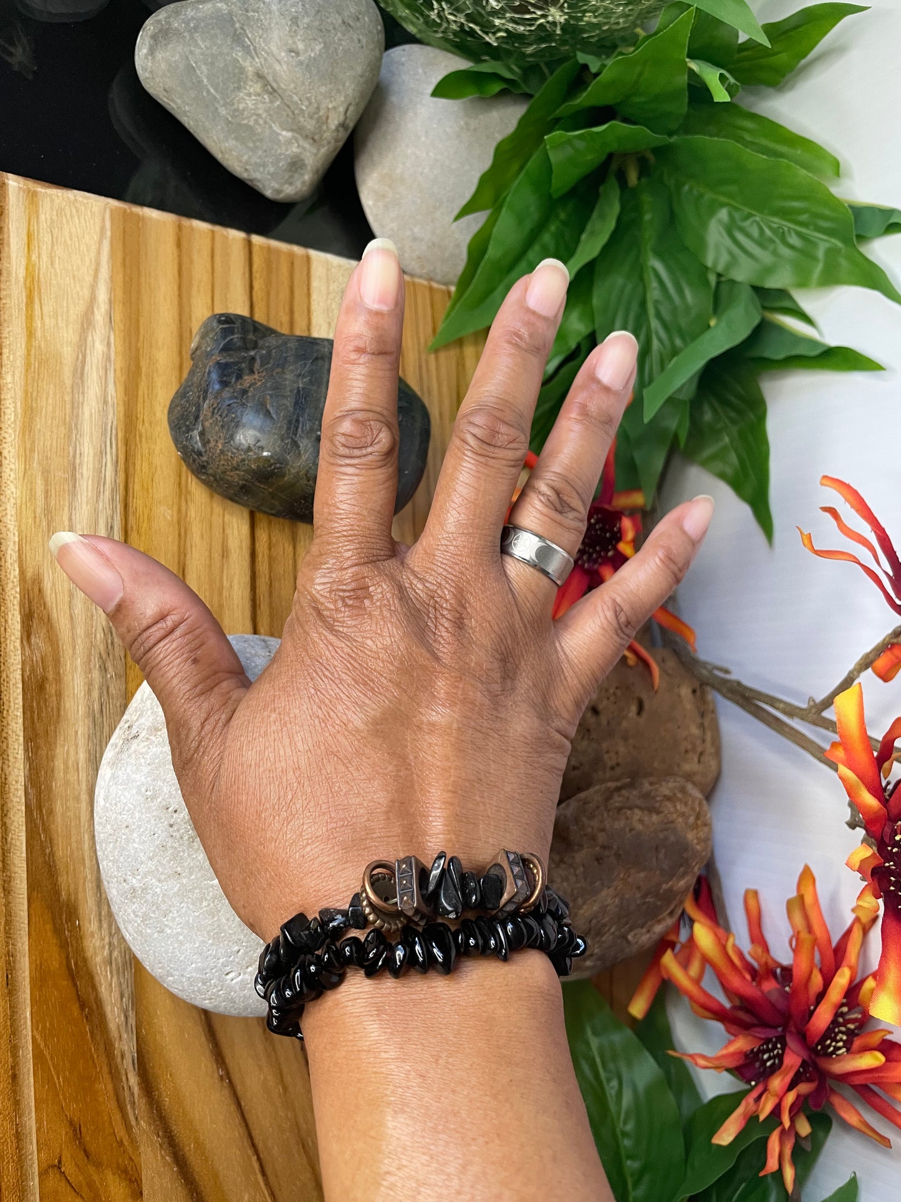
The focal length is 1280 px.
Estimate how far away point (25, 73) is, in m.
0.41
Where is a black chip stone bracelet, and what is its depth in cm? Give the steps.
Location: (414, 944)
Endpoints: (259, 972), (568, 907)
Size in the image = √((568 - 259)² + (972 - 907)²) = 316 px
Physical size ≈ 7.4 cm
Depth = focal length · physical size / size in the image = 1280 · 7.4 / 316 = 30.0 cm
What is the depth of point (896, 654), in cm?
36.7
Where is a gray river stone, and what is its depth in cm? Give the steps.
Location: (169, 862)
Endpoints: (141, 685), (195, 1003)
Size in the image = √((195 - 141)² + (1003 - 685)²) = 323 px
Physical size ≈ 9.3 cm
Depth = focal length · physical size / size in the image = 1280 · 9.3 / 323 = 36.9 cm
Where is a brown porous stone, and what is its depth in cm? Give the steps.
Location: (627, 863)
Endpoints: (579, 976), (668, 776)
Size in the image = √((668 - 579)² + (976 - 776)²) = 219 px
Physical size ≈ 7.3 cm
Depth = focal length · physical size / size in the image = 1280 · 7.3 / 219 = 42.7 cm
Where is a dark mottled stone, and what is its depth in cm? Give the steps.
Location: (269, 416)
Endpoints: (183, 382), (421, 476)
Size in the image = √((421 - 183)² + (476 - 382)²) = 256 px
Physical size ≈ 8.0 cm
Depth = focal length · physical size / size in the image = 1280 · 8.0 / 256 = 40.0 cm
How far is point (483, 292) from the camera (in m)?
0.45
